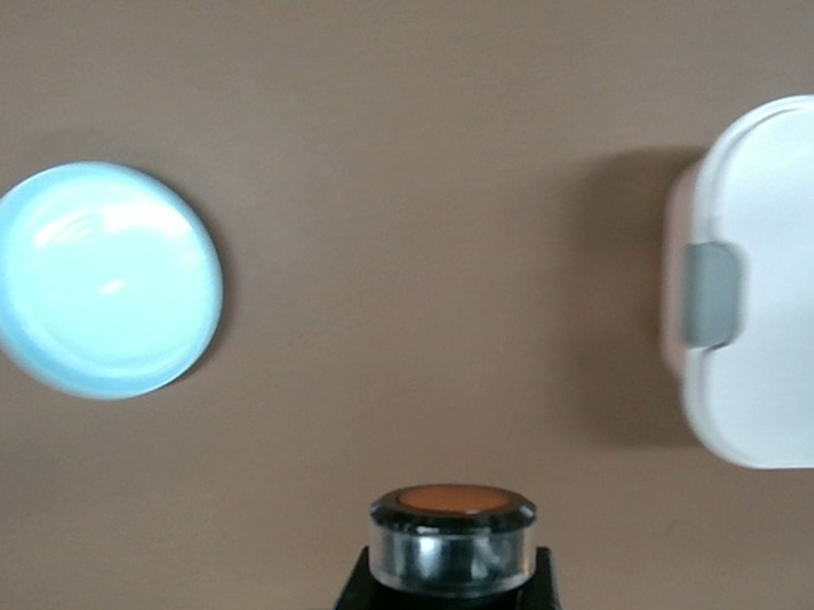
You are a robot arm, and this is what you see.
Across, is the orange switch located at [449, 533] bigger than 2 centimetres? Yep
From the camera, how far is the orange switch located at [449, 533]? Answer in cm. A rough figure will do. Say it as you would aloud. Thirteen centimetres
